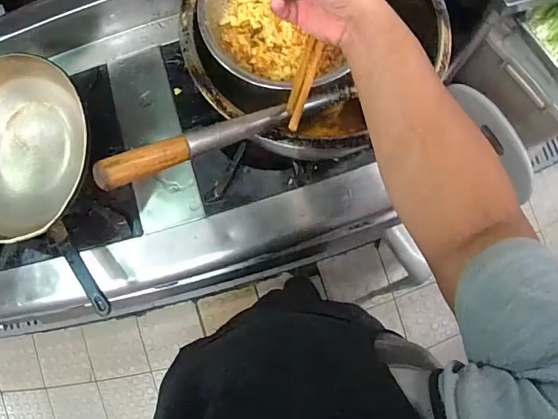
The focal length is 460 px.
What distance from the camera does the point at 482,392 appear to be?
0.221 meters

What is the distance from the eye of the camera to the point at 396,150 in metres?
0.386

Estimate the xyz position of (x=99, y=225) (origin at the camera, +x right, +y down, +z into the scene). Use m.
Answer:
(-0.275, 0.032, 0.666)

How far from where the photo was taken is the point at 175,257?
0.681 metres

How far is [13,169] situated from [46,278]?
182 millimetres

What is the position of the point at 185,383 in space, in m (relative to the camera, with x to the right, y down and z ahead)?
(-0.093, 0.186, 0.448)

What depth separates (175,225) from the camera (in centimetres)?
67.4

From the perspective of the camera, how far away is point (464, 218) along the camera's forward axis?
0.348 m

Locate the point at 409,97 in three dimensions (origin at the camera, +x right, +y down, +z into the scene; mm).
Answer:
(113, -93, 369)

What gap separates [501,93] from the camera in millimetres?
996

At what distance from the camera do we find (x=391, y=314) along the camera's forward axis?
1373 mm

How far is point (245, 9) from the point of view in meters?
0.581

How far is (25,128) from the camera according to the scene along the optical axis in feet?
2.077
